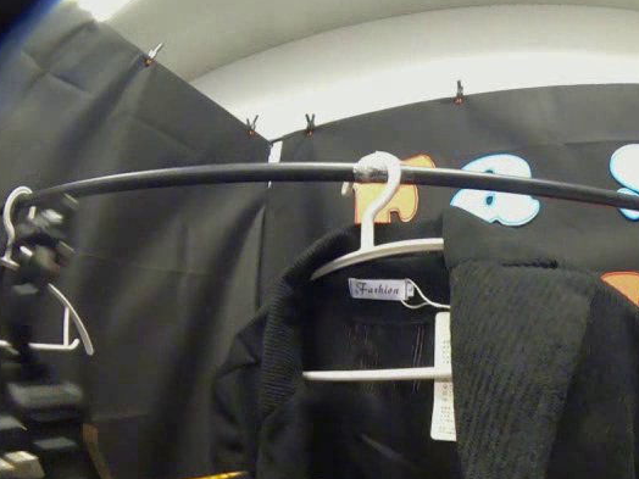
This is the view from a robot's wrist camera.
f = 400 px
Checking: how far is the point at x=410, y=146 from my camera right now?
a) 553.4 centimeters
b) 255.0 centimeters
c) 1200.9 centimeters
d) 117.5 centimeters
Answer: d) 117.5 centimeters
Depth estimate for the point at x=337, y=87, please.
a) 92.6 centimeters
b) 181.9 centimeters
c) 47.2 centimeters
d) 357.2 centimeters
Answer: b) 181.9 centimeters
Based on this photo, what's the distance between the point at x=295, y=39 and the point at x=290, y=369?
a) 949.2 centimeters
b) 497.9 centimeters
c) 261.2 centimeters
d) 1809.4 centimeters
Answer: c) 261.2 centimeters
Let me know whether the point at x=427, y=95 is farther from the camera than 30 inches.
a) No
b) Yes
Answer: b) Yes
